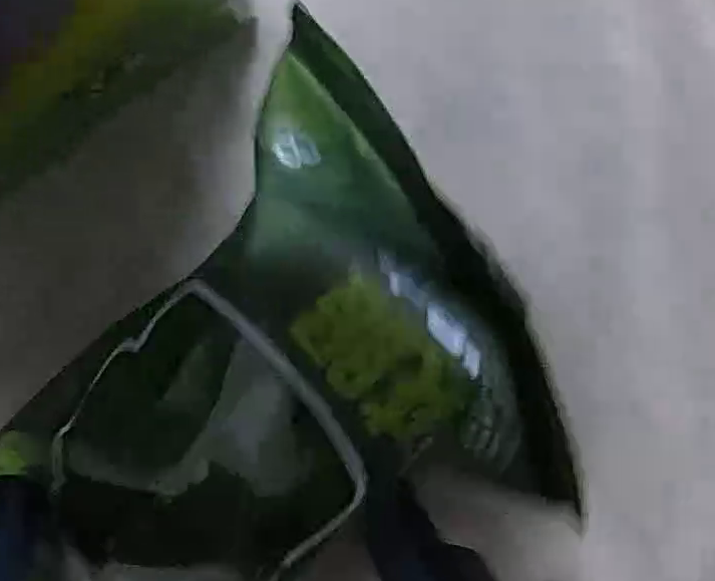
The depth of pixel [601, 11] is 99mm.
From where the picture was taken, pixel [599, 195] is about 99mm away.
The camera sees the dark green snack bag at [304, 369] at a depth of 91mm.
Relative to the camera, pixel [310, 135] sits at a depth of 95mm.
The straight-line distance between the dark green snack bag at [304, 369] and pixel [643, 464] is 65mm.
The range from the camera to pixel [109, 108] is 95mm.
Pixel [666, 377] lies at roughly 101mm from the camera.
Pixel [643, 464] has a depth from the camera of 102mm.
